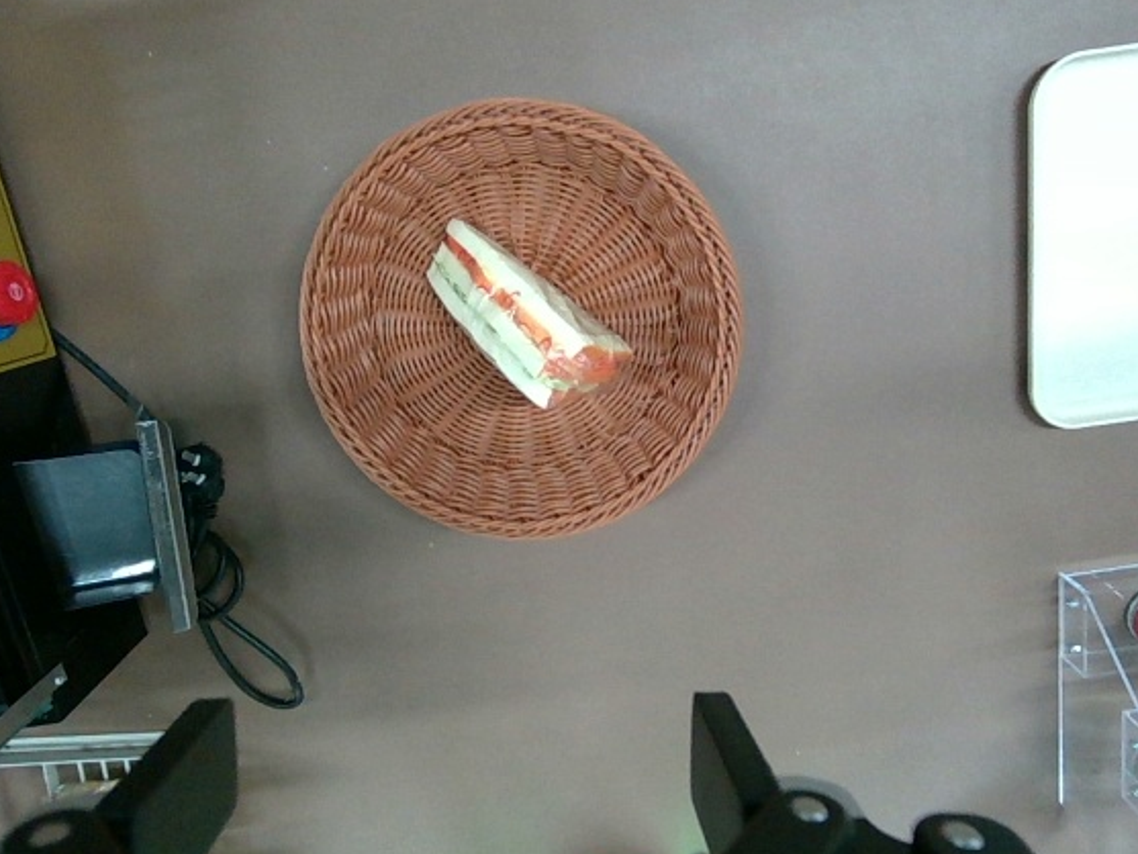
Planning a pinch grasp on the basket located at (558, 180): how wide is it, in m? It measures about 0.291 m.
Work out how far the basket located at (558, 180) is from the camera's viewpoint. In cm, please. Around 54.5 cm.
